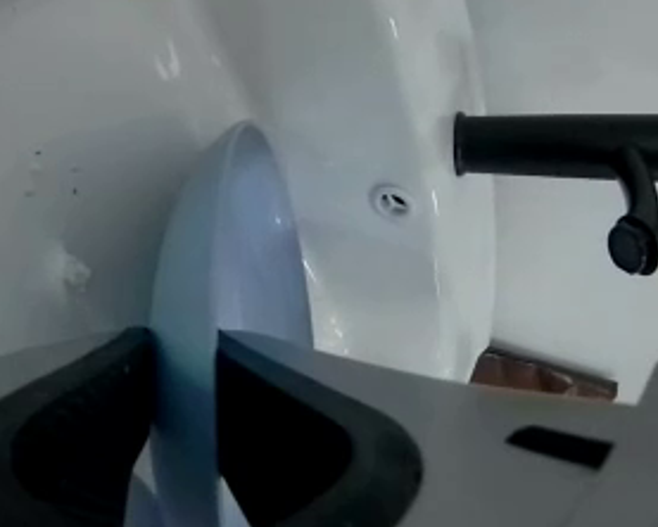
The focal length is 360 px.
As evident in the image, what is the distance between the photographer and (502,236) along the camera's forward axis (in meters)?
0.42

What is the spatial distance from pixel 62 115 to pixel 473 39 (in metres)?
0.32

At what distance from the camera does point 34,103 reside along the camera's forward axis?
0.11 metres

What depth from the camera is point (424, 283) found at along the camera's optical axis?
32.0 centimetres

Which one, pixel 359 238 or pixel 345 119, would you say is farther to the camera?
pixel 359 238

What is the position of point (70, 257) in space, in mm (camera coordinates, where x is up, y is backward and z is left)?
(-4, -144, 121)

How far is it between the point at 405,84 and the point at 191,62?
124 millimetres

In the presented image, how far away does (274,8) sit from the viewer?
0.545ft

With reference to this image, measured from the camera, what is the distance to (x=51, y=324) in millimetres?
145

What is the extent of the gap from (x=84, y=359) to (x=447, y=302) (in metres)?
0.32

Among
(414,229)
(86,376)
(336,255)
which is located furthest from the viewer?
(336,255)

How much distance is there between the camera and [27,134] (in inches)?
4.26

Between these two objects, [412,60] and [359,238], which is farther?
[359,238]

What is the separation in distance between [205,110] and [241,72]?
3.6cm

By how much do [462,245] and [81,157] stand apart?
0.30 m

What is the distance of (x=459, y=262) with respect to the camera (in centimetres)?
33.4

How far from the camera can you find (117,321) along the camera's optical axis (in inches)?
7.07

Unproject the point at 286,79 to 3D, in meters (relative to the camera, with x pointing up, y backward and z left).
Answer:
(0.110, -0.202, 0.020)

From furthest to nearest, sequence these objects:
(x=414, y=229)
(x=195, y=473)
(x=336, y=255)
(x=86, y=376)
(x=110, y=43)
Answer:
(x=336, y=255), (x=414, y=229), (x=110, y=43), (x=195, y=473), (x=86, y=376)

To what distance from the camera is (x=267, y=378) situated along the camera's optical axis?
84 millimetres

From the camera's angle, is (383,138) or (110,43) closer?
(110,43)

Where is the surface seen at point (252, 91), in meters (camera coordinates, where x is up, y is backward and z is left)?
(0.109, -0.211, 0.043)

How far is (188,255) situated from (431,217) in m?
0.20
